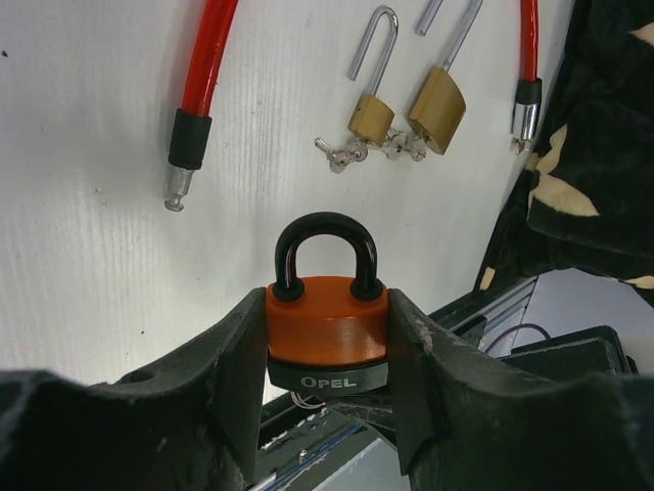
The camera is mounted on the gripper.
Prompt: For this image, determine the depth of the point at [33, 322].
Response: 17.9 cm

Prompt: From where this photo was taken, how far away is the point at [170, 161]?
Response: 18.5 cm

Prompt: Could you estimate how far the point at [463, 26] is from the camera?
Response: 30.8 cm

Prompt: Depth reading at the point at [123, 172]?
Response: 18.1 cm

